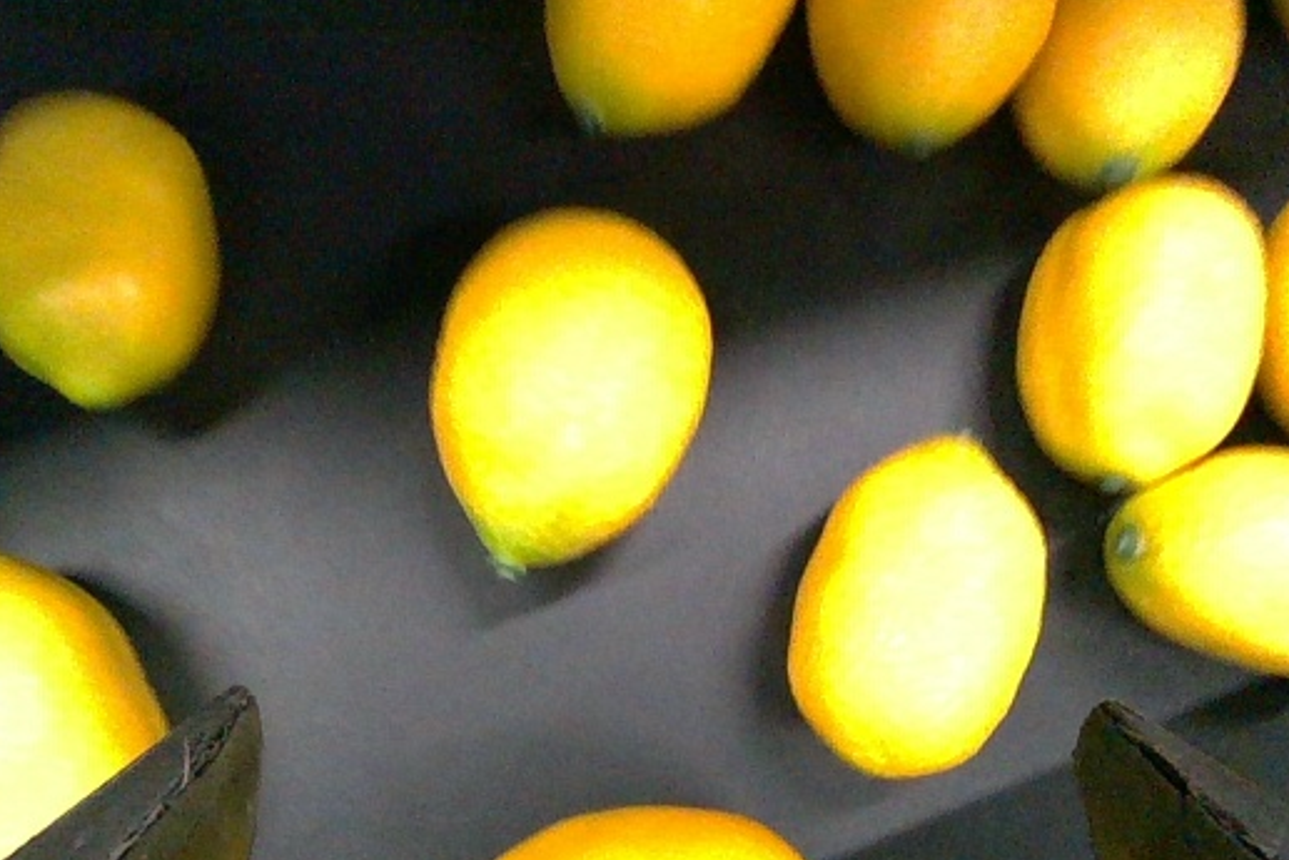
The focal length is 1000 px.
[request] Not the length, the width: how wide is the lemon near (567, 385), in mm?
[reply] 66 millimetres
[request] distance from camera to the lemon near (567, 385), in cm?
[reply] 20.4 centimetres
